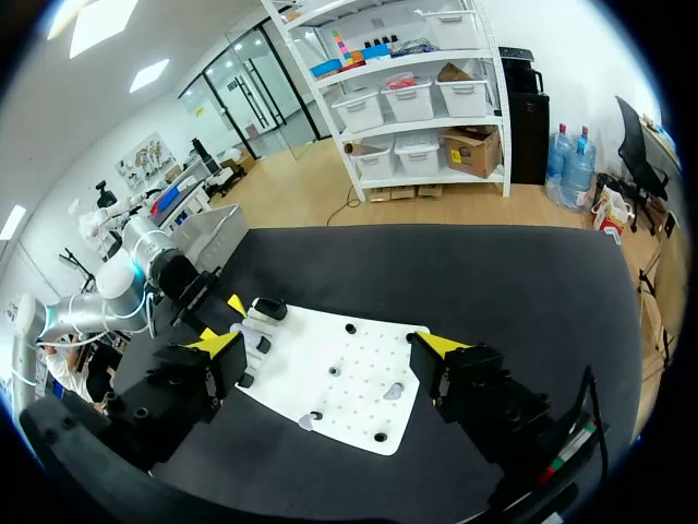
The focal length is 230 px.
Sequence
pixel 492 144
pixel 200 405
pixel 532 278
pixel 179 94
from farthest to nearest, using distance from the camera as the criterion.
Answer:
pixel 179 94
pixel 492 144
pixel 532 278
pixel 200 405

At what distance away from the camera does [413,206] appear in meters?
1.568

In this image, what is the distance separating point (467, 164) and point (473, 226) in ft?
4.169

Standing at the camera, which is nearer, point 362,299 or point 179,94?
point 362,299

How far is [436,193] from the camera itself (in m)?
1.506

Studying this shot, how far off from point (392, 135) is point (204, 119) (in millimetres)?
3998

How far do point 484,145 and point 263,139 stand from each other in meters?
3.761

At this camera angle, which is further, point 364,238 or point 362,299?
point 364,238

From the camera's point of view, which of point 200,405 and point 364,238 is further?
point 364,238

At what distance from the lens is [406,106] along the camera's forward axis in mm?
1104

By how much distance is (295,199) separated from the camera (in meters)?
2.315

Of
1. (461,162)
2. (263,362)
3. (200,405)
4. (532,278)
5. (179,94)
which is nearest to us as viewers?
(200,405)

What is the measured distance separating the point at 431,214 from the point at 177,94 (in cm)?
506.1

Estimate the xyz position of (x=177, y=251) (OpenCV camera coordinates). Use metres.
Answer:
(-0.249, -0.005, 0.302)

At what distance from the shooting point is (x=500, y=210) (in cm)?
122.2

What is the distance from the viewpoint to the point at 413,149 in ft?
4.405

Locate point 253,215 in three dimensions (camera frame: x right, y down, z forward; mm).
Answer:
(-912, -434, 2435)

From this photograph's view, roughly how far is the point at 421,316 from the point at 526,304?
0.144 metres

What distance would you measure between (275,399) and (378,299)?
0.649ft

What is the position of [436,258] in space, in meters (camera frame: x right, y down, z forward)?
(0.148, 0.005, 0.317)

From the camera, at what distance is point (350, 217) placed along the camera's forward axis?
5.743 ft

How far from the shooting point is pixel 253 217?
2.405 metres

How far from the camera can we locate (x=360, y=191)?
5.847 feet
